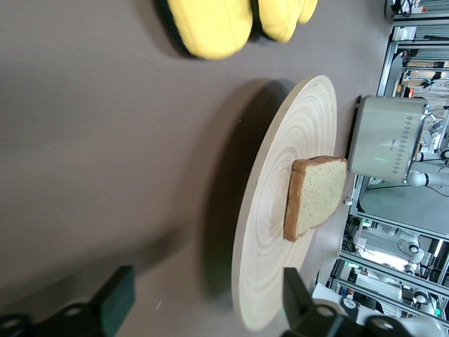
how long the toaster is?
Around 0.25 m, longest side.
How much distance lies between the toaster near (385,137) and the plate near (259,232), point to point?
Best guess: 0.72 m.
Estimate the real-world distance between the bread near (316,195) and the mitts near (210,24).
Roughly 0.26 m in a straight line.
